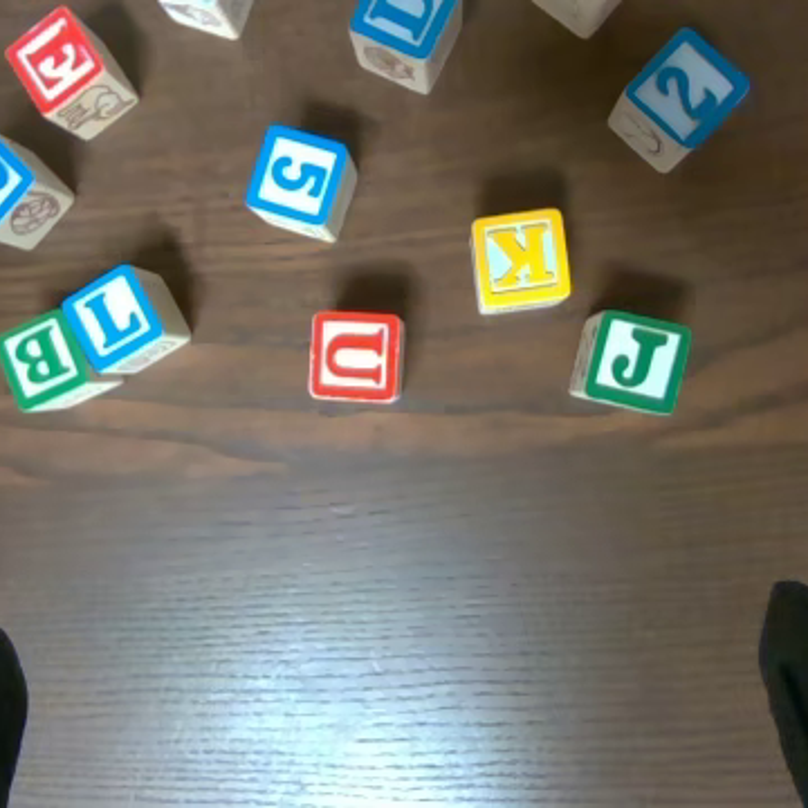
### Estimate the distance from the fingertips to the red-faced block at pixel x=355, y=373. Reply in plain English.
Straight-line range from the fingertips to the red-faced block at pixel x=355, y=373: 0.164 metres.

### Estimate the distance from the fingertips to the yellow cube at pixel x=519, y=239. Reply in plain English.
Straight-line range from the fingertips to the yellow cube at pixel x=519, y=239: 0.181 metres.

